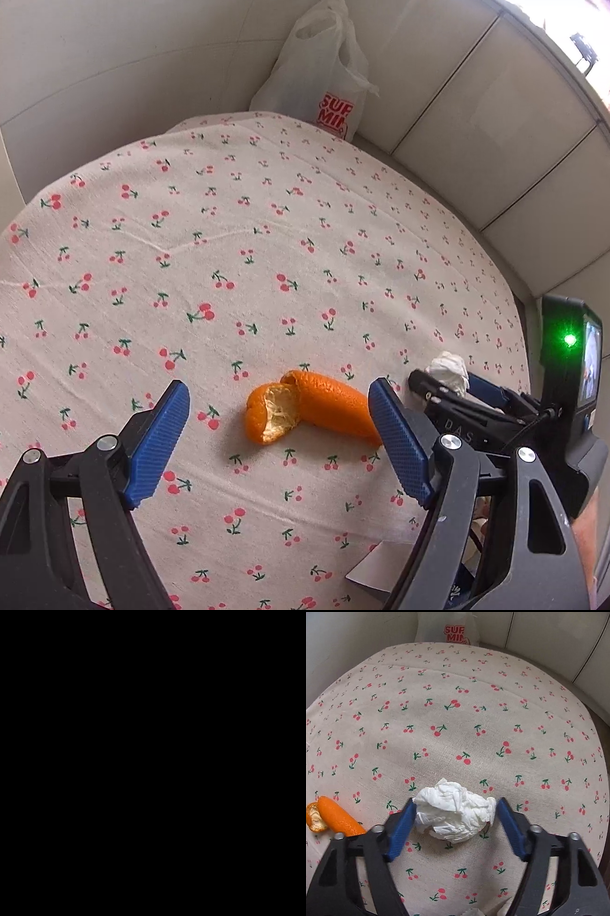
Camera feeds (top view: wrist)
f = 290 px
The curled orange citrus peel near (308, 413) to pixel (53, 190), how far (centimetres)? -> Best guess: 24.0 centimetres.
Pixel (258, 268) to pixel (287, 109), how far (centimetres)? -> Best guess: 57.1 centimetres.
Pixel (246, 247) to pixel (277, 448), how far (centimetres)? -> Best guess: 14.2 centimetres.
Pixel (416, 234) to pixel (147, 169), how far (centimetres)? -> Best guess: 29.1 centimetres.
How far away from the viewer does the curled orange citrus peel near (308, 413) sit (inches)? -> Its depth is about 6.5 inches.
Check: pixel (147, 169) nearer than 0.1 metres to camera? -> No
